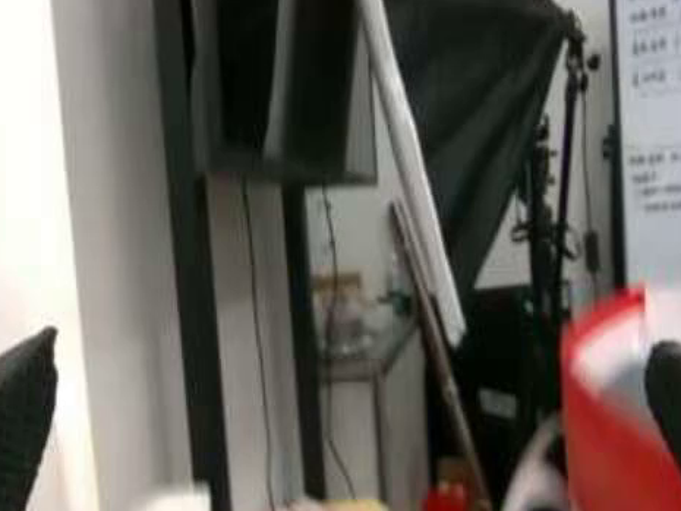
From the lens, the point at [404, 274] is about 278.9 cm away.
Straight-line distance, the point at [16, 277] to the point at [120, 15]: 30.3 cm.
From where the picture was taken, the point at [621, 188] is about 235.1 cm away.
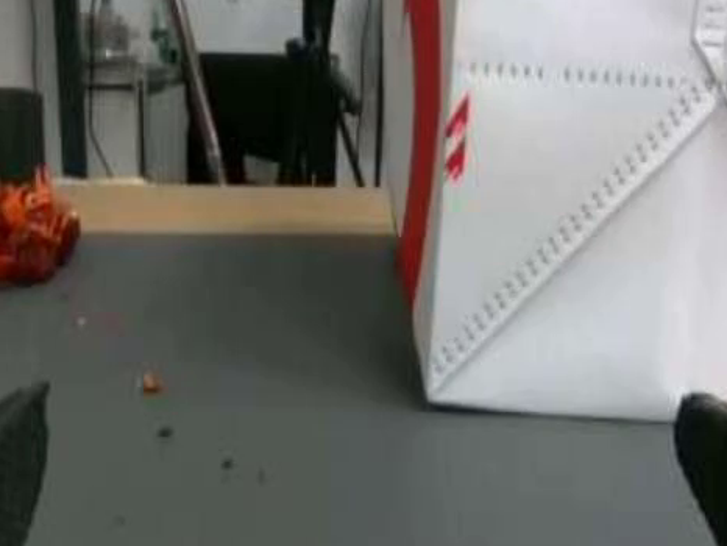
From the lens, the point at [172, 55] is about 258.3 cm away.
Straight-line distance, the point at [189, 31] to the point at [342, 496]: 254.1 cm.
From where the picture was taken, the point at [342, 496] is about 22.3 cm away.
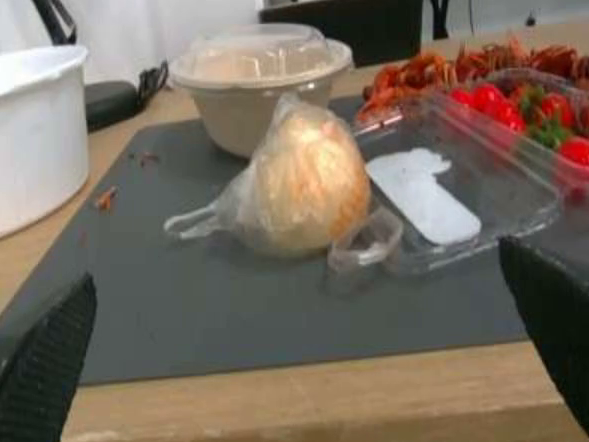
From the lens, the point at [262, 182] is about 28.4 cm away.
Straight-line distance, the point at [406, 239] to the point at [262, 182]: 8.9 cm.
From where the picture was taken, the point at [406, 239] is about 29.3 cm away.
